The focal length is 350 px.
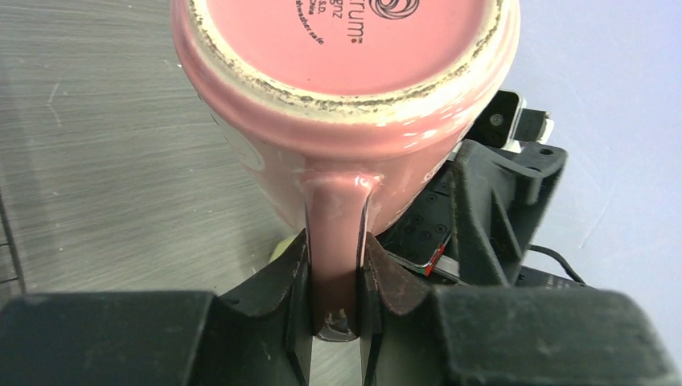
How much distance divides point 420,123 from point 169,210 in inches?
18.23

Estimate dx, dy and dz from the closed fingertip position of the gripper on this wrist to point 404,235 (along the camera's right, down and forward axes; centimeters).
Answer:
(4.0, 0.6, 5.5)

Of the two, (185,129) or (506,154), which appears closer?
(506,154)

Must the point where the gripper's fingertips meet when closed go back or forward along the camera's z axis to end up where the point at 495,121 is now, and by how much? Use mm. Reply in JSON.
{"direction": "forward", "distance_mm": 95}

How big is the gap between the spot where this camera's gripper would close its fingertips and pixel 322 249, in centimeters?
5.1

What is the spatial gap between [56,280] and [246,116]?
432mm

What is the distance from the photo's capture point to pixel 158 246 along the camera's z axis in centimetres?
44.6

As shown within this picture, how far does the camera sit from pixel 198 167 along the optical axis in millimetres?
500

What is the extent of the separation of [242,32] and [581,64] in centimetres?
59.7

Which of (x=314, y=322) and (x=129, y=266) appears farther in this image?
(x=129, y=266)

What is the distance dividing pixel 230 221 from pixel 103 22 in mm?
314

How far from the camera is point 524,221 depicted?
7.17 inches

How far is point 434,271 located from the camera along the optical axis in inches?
7.53

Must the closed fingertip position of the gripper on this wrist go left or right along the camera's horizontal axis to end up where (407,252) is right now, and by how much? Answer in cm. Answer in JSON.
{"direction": "right", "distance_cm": 4.0}

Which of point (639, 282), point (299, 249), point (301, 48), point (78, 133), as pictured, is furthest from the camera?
point (639, 282)

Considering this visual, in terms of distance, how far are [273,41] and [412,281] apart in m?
0.067

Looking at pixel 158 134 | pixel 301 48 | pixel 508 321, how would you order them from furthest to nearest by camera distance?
pixel 158 134 → pixel 301 48 → pixel 508 321

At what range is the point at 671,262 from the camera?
1.619 ft

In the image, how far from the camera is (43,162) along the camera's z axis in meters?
0.387

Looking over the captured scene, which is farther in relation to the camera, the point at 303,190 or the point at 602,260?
the point at 602,260

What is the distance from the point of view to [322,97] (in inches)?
2.78

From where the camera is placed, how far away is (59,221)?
1.264 ft

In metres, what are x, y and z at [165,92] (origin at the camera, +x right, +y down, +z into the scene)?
(-0.251, -0.147, 0.492)

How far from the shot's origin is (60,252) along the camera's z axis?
38.1cm

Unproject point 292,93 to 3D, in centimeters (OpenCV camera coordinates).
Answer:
(-1.0, -2.1, 7.1)

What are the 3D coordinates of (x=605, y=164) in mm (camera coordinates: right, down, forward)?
(400, -47, 519)

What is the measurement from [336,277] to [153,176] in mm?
434
